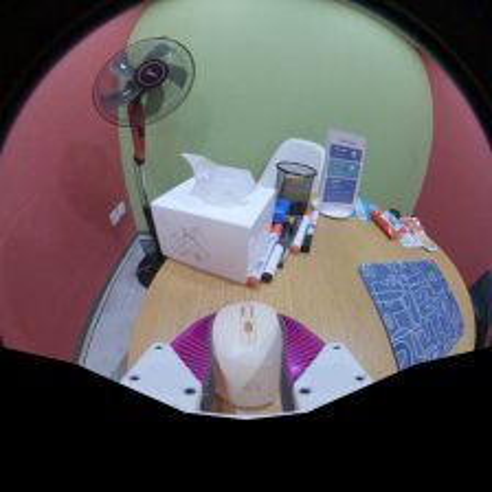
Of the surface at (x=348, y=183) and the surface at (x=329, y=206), the surface at (x=329, y=206) is lower.
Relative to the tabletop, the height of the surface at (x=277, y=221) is 2.0 centimeters.
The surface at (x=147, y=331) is 0.0 centimeters above the tabletop.
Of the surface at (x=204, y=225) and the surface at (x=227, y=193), the surface at (x=227, y=193) is higher.
